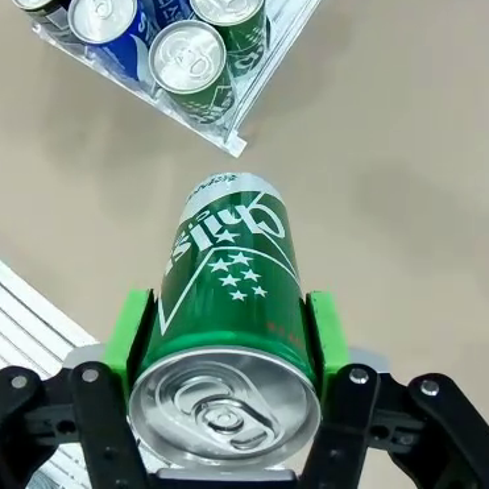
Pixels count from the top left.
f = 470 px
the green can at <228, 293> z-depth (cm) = 12.2
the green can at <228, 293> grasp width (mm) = 42
